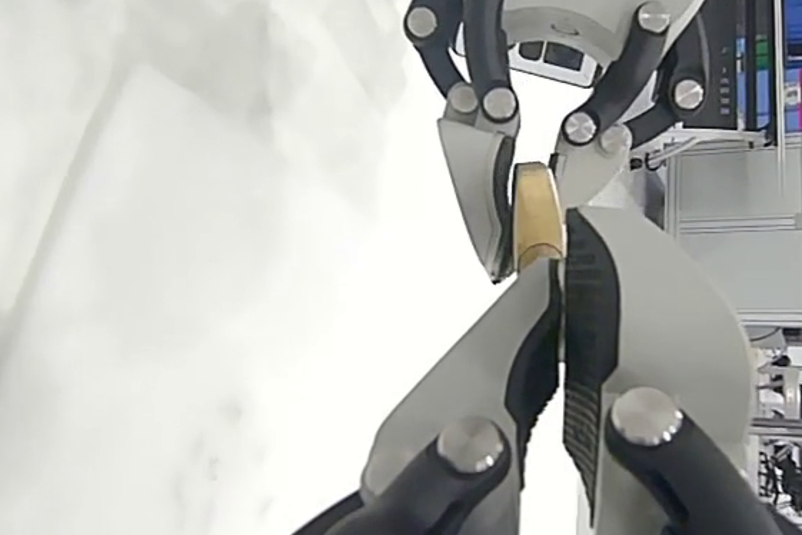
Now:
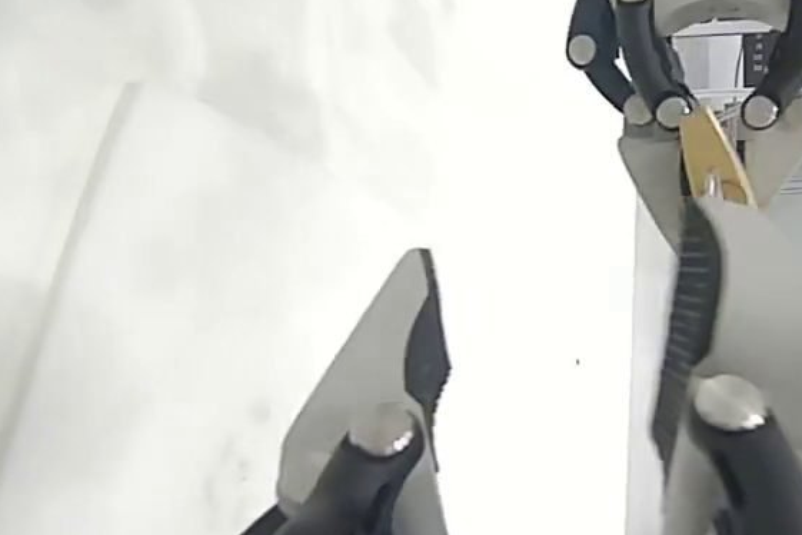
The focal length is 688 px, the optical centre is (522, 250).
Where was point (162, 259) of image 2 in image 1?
[136, 257]
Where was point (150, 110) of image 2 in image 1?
[132, 109]
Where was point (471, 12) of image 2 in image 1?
hidden
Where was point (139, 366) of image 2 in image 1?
[109, 364]
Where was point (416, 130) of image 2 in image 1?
[384, 146]
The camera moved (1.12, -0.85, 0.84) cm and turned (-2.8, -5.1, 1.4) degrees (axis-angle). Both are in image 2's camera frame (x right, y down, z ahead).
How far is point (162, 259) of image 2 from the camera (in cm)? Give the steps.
Match in image 1: (136, 257)
Lens distortion: too large to triangulate
Estimated depth ≈ 21.0 cm
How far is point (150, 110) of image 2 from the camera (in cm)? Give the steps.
Match in image 1: (132, 109)
Lens distortion: too large to triangulate
Estimated depth ≈ 20.9 cm
